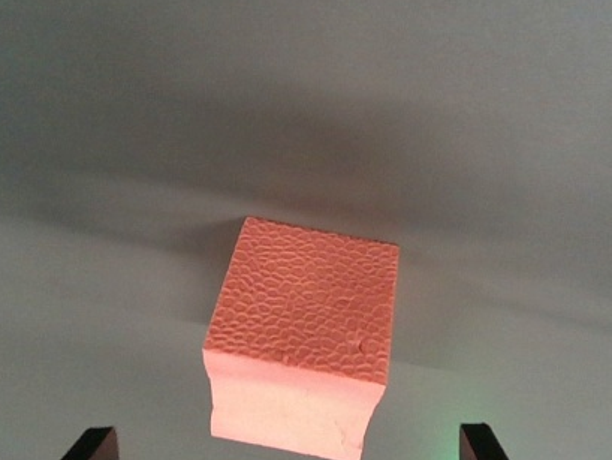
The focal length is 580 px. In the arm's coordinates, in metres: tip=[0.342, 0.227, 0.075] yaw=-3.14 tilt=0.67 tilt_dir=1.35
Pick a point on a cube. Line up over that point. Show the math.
Cube: at (301, 333)
Going straight down, the gripper lands at: (316, 316)
Offset right in the picture ~ -0.004 m
Offset up in the picture ~ -0.004 m
Picture right, in the arm's axes = (cos(yaw), sin(yaw)) = (cos(-3.14), sin(-3.14)) = (-1.000, -0.002)
Picture up, in the arm's axes = (-sin(yaw), cos(yaw)) = (0.002, -1.000)
Move = offset right * picture right + offset up * picture up = -0.004 * (-1.000, -0.002) + (-0.004) * (0.002, -1.000) = (0.004, 0.004) m
Target = tip + move = (0.342, 0.227) + (0.004, 0.004) = (0.346, 0.231) m
Length of the move = sqrt(0.004**2 + 0.004**2) = 0.006 m
Lined up before moving (within 0.02 m)? 0.006 < 0.02, so yes
